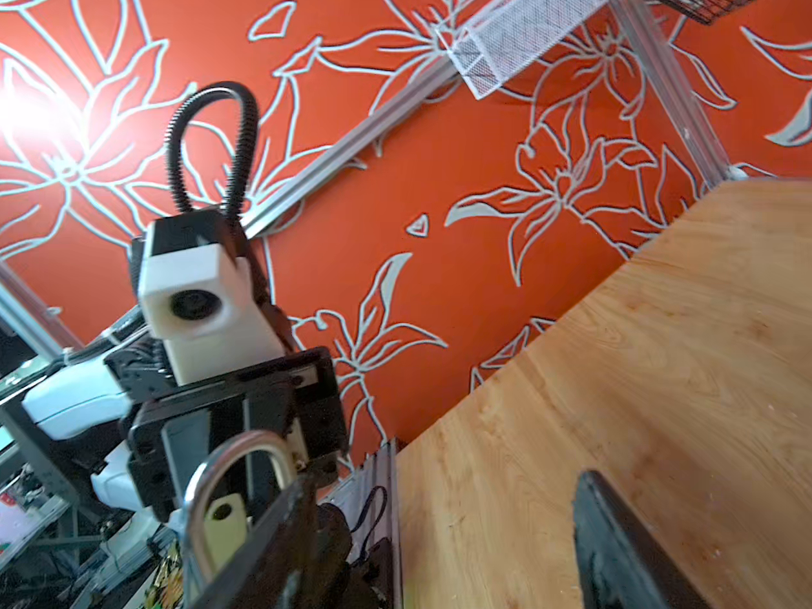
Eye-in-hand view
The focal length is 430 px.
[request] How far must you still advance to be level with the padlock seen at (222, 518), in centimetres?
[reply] 4.6
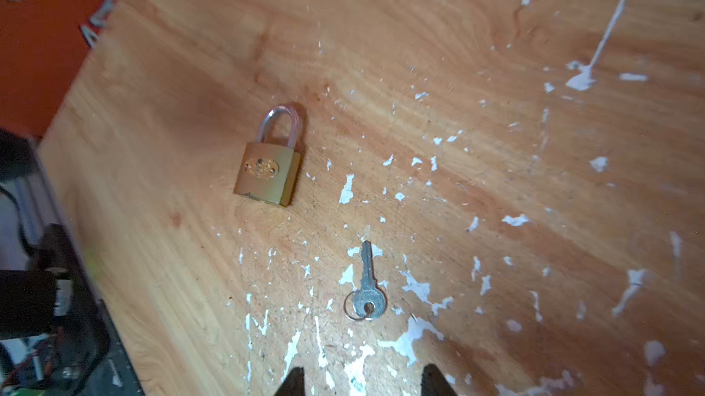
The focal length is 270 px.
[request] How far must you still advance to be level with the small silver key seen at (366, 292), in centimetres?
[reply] 6.7
